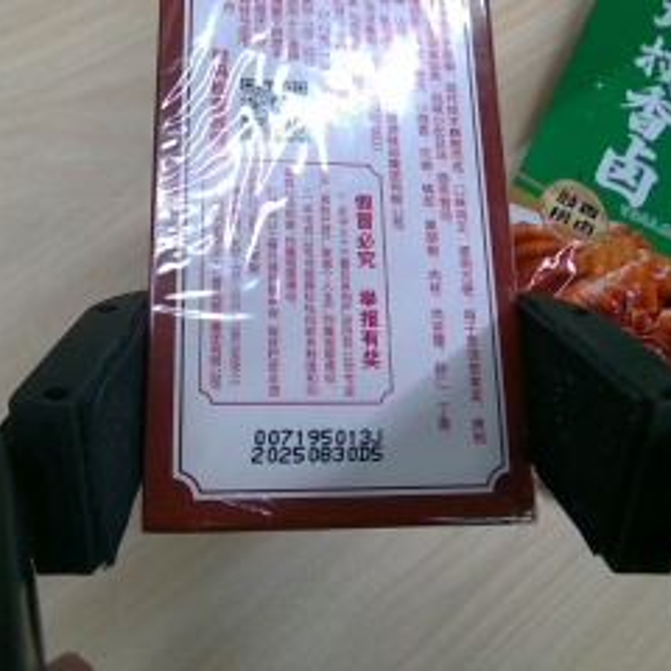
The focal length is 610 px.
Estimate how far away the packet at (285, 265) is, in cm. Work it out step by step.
Real span ≈ 5.2 cm
Endpoints: (152, 265), (510, 265)
Span in the image = 510 − 152 = 358 px
Distance = focal length × real span / span in the image = 610 × 5.2 / 358 = 8.9 cm
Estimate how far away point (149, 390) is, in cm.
8.1
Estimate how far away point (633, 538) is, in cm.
7.0
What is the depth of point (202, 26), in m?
0.090
